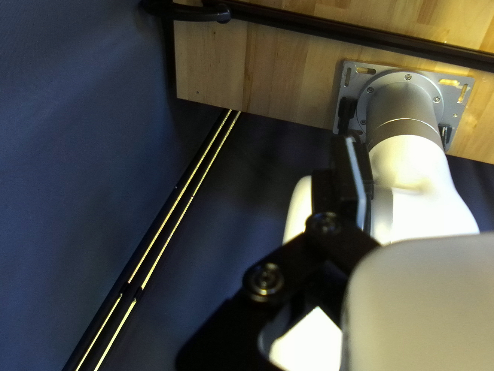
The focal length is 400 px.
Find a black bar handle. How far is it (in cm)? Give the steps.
Position in the image: (159, 7)
Endpoints: (140, 3), (231, 17)
Apparent size = sqrt((231 - 140)^2 + (17 - 3)^2) = 92 px
Physical size: about 11.9 cm
Depth = focal length * physical size / apparent size = 400 * 11.9 / 92 = 51.7 cm
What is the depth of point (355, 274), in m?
0.076
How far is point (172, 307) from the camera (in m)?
0.653
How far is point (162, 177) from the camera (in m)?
0.719
